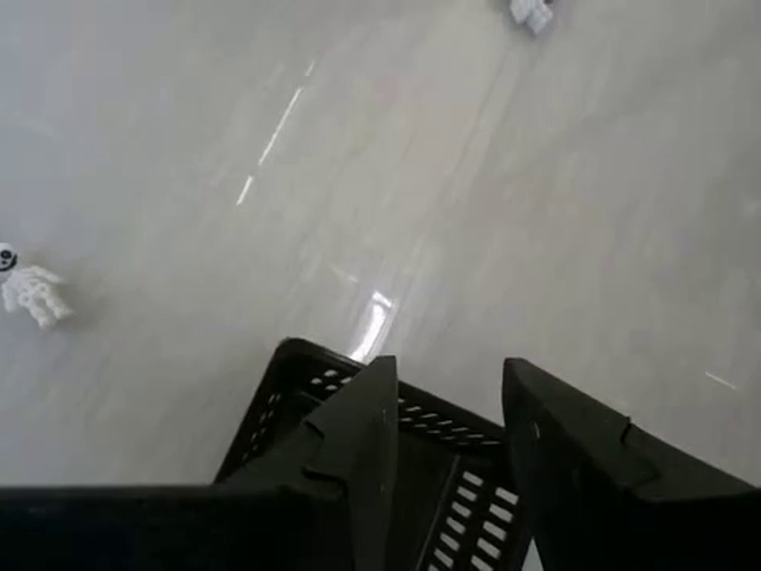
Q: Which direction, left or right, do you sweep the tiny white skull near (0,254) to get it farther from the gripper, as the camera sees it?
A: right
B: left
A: B
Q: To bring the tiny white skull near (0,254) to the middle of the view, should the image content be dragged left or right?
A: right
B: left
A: A
